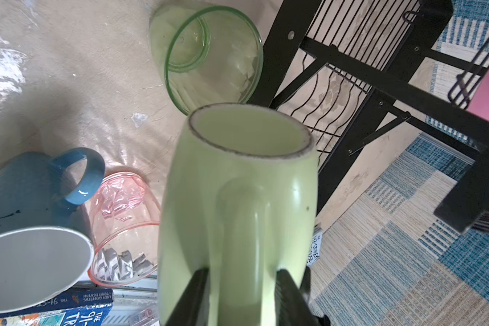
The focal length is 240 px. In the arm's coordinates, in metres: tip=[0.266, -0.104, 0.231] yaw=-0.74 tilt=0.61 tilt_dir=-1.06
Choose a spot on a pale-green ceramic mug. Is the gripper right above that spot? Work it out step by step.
Pale-green ceramic mug: pixel (247, 214)
Going straight down, the gripper lands at: (244, 283)
Gap right in the picture ≈ 0.006 m
Gap up in the picture ≈ 0.028 m
Picture right, in the arm's axes = (cos(yaw), sin(yaw)) = (cos(-0.74), sin(-0.74)) = (0.738, -0.674)
Picture up, in the arm's axes = (-sin(yaw), cos(yaw)) = (0.674, 0.738)
Move = gap right × picture right + gap up × picture up = 0.006 × (0.738, -0.674) + 0.028 × (0.674, 0.738) = (0.023, 0.017) m
New position = tip + move = (0.266, -0.104) + (0.023, 0.017) = (0.289, -0.087) m
Length of the move = √(0.023² + 0.017²) = 0.029 m
Lined up (within 0.02 m)? 0.029 ≥ 0.02, so no
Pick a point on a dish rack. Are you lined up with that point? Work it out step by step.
Dish rack: pixel (361, 21)
Going straight down, the gripper lands at: (244, 283)
Gap right in the picture ≈ 0.332 m
Gap up in the picture ≈ 0.016 m
Picture right, in the arm's axes = (cos(yaw), sin(yaw)) = (cos(-0.74), sin(-0.74)) = (0.738, -0.674)
Picture up, in the arm's axes = (-sin(yaw), cos(yaw)) = (0.674, 0.738)
Move = gap right × picture right + gap up × picture up = 0.332 × (0.738, -0.674) + 0.016 × (0.674, 0.738) = (0.256, -0.212) m
New position = tip + move = (0.266, -0.104) + (0.256, -0.212) = (0.522, -0.316) m
Length of the move = √(0.256² + (-0.212)²) = 0.332 m
Lined up (within 0.02 m)? 0.332 ≥ 0.02, so no
